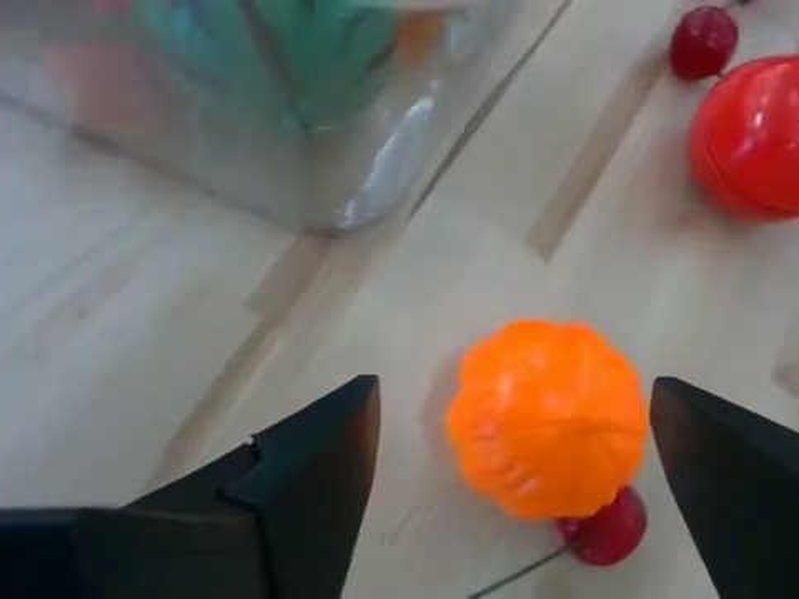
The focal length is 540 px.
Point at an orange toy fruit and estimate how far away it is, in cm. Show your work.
Location: (546, 415)
Edges: (516, 515), (580, 324)
Span in pixels = √((580 − 516)² + (515 − 324)²) = 201 px
True span ≈ 5.0 cm
Depth = focal length × true span / span in pixels = 540 × 5.0 / 201 = 13.4 cm
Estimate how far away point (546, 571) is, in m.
0.152
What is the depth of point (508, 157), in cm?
17.9
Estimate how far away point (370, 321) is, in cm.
15.5
